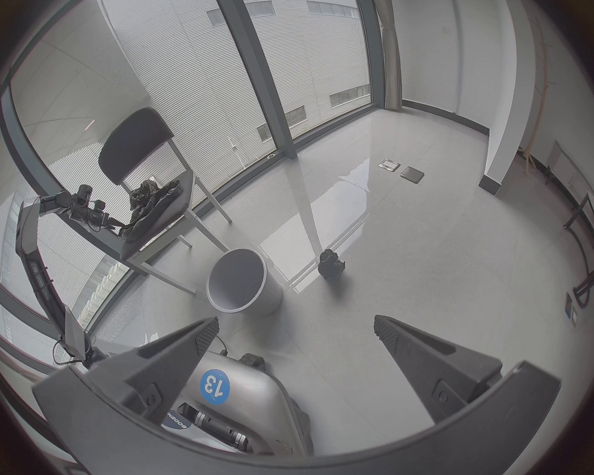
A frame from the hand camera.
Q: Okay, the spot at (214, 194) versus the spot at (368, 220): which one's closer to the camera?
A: The spot at (368, 220)
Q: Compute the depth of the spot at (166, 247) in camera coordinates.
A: About 1.067 m
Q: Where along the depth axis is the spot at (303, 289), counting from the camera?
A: About 0.676 m
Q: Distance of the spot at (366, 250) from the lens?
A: About 0.702 m
